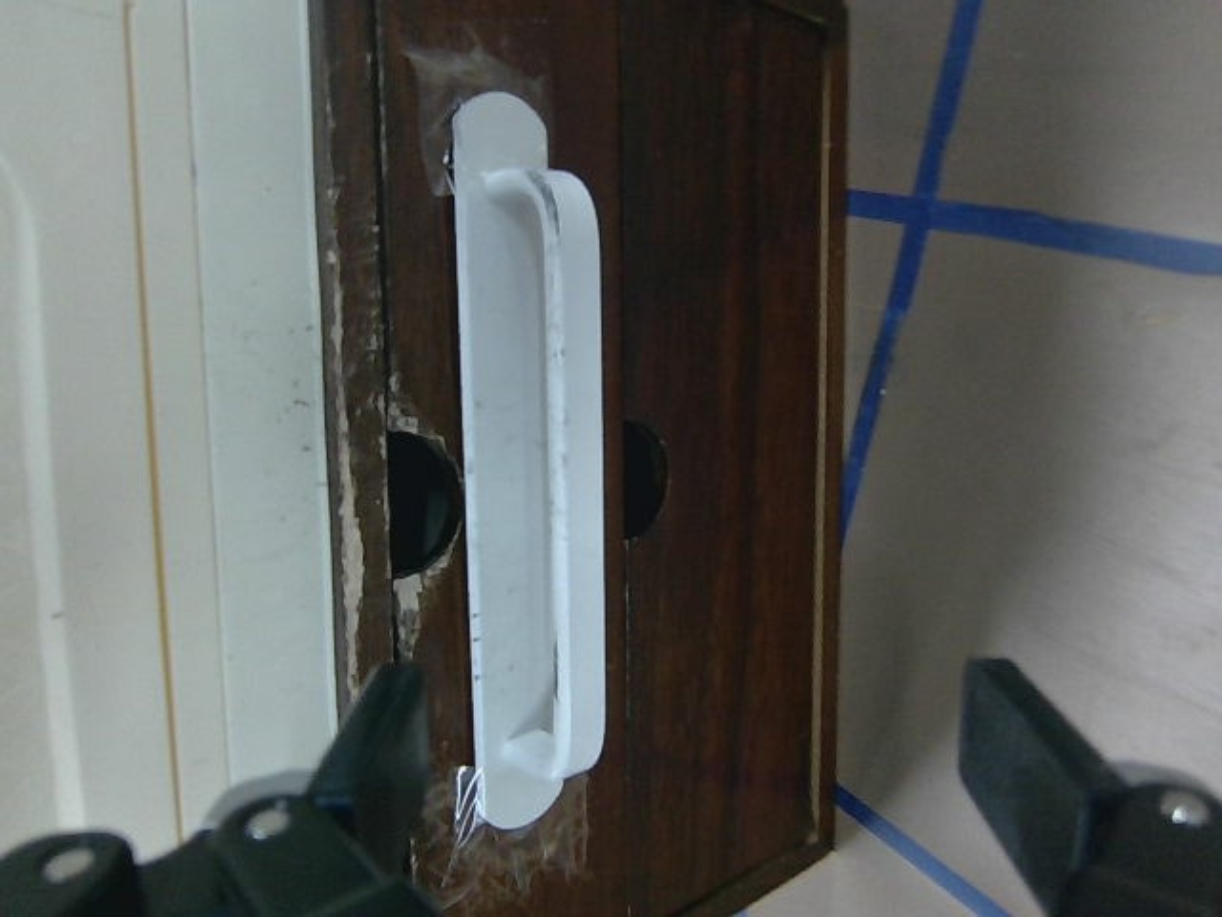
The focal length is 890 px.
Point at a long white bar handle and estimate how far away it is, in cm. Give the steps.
Pixel: (526, 495)
Opposite edges: (522, 101), (545, 813)
Size in pixels = √((545 − 522)² + (813 − 101)²) = 712 px
True size ≈ 20.5 cm
Distance = focal length × true size ÷ size in pixels = 890 × 20.5 ÷ 712 = 25.6 cm
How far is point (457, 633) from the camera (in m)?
0.250
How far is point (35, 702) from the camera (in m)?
0.202
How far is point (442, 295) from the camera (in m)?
0.242
